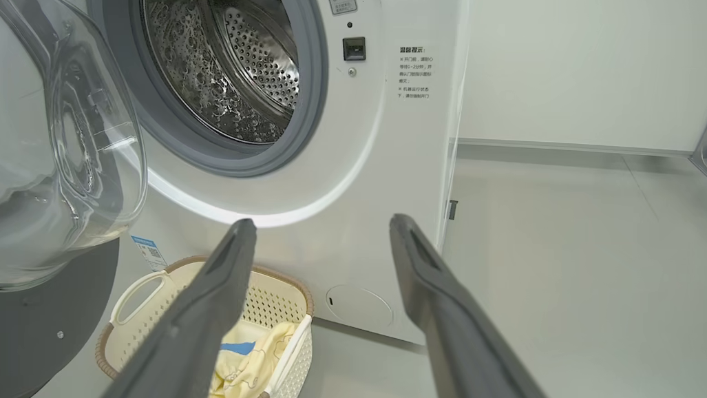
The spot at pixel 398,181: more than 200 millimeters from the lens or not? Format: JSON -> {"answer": true}
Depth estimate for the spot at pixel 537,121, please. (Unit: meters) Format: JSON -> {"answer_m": 0.906}
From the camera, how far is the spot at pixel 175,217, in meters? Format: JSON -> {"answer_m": 0.553}
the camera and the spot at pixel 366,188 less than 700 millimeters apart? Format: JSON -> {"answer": true}
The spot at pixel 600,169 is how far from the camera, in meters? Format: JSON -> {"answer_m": 0.951}
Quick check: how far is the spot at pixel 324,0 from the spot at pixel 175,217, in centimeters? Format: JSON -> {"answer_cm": 42.9}
